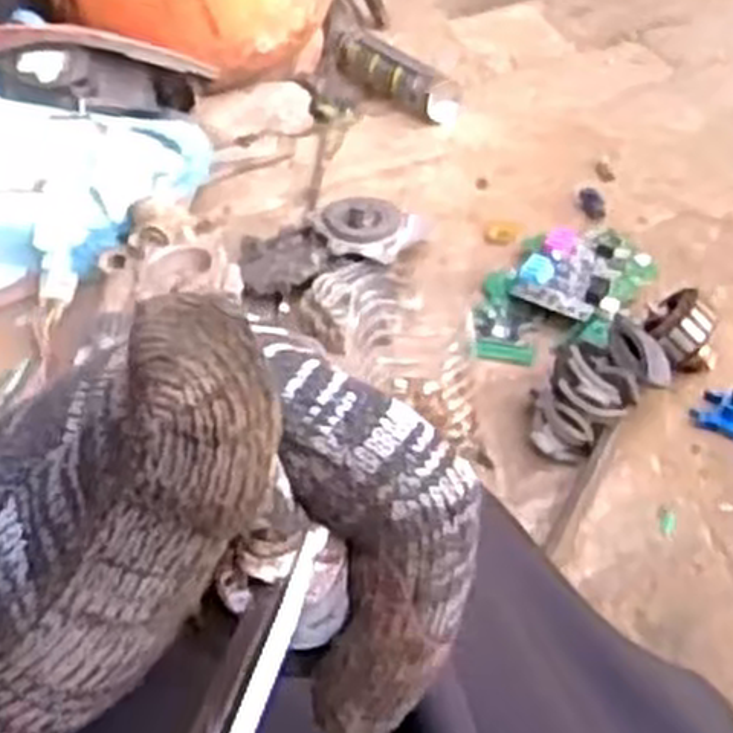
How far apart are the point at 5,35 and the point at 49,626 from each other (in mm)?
1171

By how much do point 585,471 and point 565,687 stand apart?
1.708 ft

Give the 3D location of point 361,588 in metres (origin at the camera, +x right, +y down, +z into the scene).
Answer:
(-0.001, 0.037, 0.202)

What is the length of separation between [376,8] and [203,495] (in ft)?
4.638

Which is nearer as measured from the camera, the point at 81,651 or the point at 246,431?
the point at 246,431

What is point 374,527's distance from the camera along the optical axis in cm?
19.7

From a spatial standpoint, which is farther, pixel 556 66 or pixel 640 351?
pixel 556 66

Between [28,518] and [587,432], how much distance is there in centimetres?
77.2

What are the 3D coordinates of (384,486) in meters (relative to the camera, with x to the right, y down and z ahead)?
(0.003, 0.019, 0.195)

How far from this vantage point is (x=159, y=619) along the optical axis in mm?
189

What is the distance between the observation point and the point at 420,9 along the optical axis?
151.7cm

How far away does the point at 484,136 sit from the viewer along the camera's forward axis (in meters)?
1.291

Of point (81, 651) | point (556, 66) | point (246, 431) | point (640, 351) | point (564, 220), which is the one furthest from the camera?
point (556, 66)

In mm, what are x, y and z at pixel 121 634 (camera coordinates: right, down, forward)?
(-37, 40, 189)

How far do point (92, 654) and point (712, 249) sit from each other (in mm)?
990

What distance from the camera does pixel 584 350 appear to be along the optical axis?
945 millimetres

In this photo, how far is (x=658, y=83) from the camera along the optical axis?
131.7cm

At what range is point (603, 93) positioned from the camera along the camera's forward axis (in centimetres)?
131.4

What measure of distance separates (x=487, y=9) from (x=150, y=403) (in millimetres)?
1423

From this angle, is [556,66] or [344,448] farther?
[556,66]

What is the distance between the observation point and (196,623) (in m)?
0.228

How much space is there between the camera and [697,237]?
111.1 centimetres

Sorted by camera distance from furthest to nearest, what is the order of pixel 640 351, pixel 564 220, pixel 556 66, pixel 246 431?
pixel 556 66, pixel 564 220, pixel 640 351, pixel 246 431
